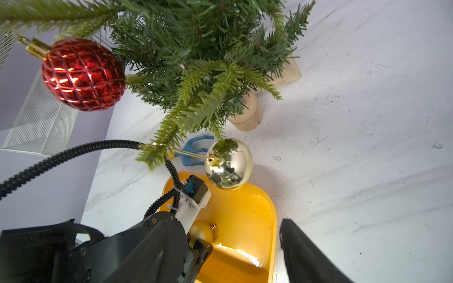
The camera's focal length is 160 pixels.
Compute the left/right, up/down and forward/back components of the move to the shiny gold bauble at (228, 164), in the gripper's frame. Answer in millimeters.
right 5 millimeters, down 22 millimeters and forward 93 millimeters
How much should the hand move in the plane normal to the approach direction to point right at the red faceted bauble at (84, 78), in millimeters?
left 117 millimeters and up 71 millimeters
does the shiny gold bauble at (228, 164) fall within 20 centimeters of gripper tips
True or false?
true
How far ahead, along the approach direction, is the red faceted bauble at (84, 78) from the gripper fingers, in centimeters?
7.5 centimeters
